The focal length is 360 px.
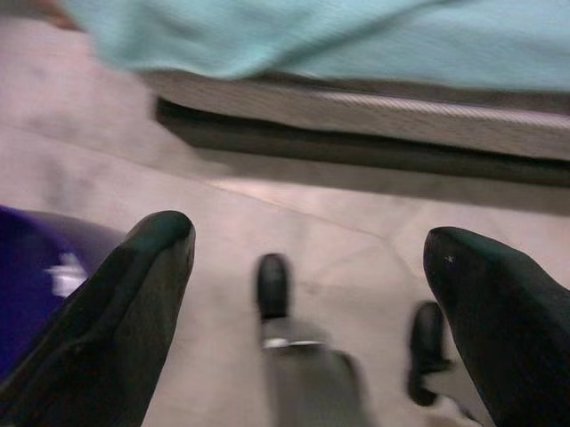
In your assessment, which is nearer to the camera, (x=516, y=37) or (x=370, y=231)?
(x=516, y=37)

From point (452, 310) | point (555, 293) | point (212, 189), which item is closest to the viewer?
point (555, 293)

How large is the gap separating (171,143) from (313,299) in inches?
14.82

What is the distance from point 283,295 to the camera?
0.627 meters

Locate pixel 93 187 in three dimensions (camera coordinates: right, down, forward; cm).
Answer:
(-34.3, -5.2, 63.0)

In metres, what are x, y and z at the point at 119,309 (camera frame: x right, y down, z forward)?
(-0.029, 0.016, 0.062)

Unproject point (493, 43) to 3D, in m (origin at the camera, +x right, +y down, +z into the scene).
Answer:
(0.124, -0.106, 0.218)

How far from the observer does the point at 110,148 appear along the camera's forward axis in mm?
630

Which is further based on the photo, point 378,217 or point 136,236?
point 378,217

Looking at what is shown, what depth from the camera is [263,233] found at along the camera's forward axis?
63.8 cm

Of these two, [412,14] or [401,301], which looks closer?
[412,14]

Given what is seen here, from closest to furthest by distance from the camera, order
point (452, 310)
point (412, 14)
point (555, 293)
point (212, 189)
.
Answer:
1. point (555, 293)
2. point (452, 310)
3. point (412, 14)
4. point (212, 189)

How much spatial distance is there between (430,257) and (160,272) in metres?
0.070

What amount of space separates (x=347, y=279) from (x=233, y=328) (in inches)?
8.72

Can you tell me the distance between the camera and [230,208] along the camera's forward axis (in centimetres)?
63.7

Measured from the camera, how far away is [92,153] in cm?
62.9

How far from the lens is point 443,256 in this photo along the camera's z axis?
0.094 m

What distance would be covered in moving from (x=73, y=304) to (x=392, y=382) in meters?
0.702

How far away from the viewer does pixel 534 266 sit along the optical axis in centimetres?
7.3

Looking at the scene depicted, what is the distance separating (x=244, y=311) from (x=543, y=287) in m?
0.607

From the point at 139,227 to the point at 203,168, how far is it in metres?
0.569

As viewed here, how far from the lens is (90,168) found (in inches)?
24.76

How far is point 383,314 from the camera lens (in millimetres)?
671
